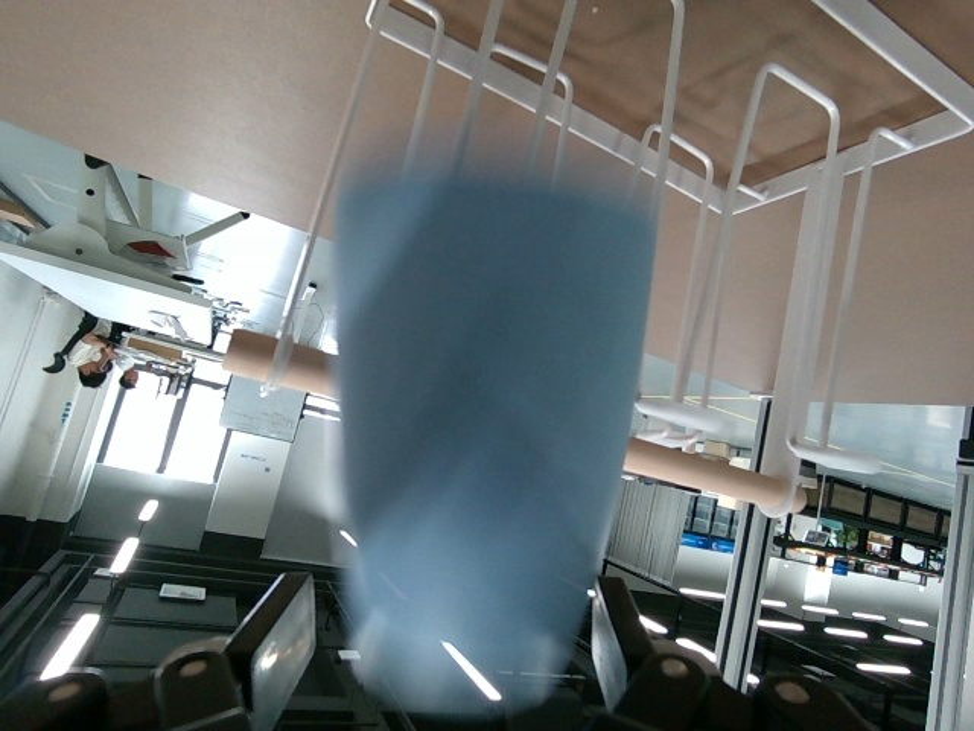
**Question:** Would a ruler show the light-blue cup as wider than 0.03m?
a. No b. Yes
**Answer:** b. Yes

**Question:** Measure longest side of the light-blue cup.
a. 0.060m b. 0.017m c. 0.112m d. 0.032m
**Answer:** c. 0.112m

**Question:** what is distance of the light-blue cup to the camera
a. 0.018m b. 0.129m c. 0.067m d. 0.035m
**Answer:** b. 0.129m

